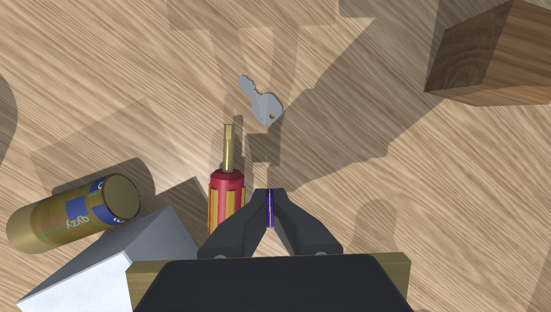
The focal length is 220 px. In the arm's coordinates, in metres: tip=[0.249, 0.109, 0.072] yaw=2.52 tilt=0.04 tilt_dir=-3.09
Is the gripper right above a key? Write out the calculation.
Key: at (260, 103)
Going straight down, the gripper lands at: (268, 190)
Gap right in the image ≈ -0.004 m
Gap up in the image ≈ 0.065 m
Image right, in the arm's axes = (cos(yaw), sin(yaw)) = (cos(2.52), sin(2.52)) = (-0.813, 0.582)
Image up, in the arm's axes = (-sin(yaw), cos(yaw)) = (-0.582, -0.813)
Move = gap right · image right + gap up · image up = -0.004 · (-0.813, 0.582) + 0.065 · (-0.582, -0.813) = (-0.035, -0.055) m
New position = tip + move = (0.249, 0.109) + (-0.035, -0.055) = (0.214, 0.054) m
Length of the move = √((-0.035)² + (-0.055)²) = 0.065 m
Lined up (within 0.02 m)? 0.065 ≥ 0.02, so no
